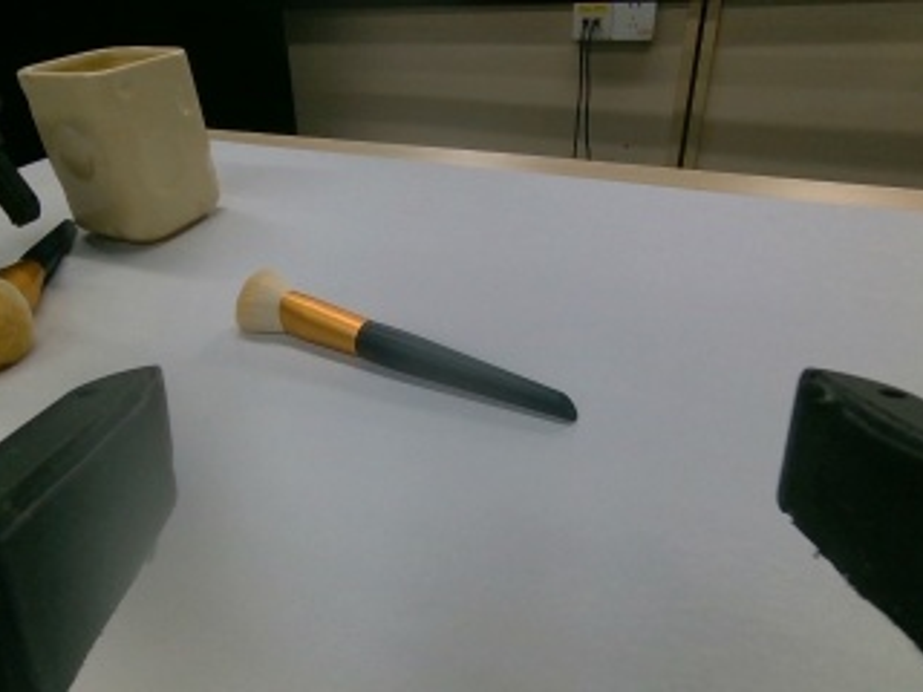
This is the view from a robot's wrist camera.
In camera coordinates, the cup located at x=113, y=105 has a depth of 36.2 centimeters.
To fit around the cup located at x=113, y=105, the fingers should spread 9.6 centimeters.
